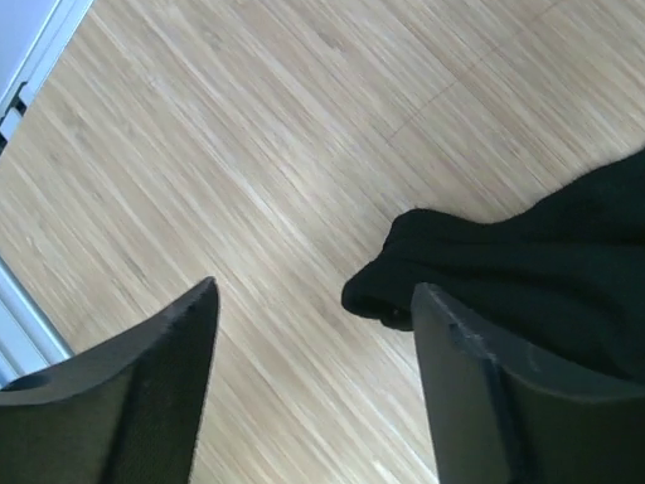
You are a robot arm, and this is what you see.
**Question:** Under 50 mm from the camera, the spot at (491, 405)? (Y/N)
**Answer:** N

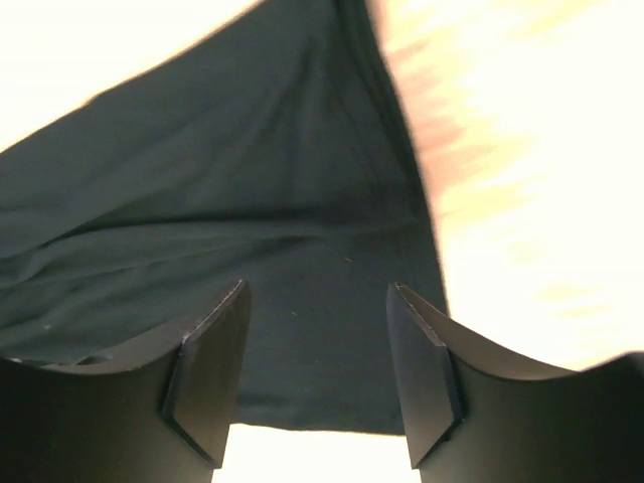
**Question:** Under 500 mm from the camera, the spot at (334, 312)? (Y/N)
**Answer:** Y

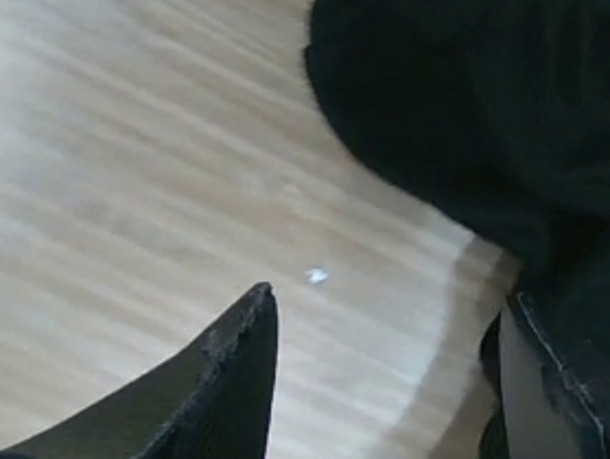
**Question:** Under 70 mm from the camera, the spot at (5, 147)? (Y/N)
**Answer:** N

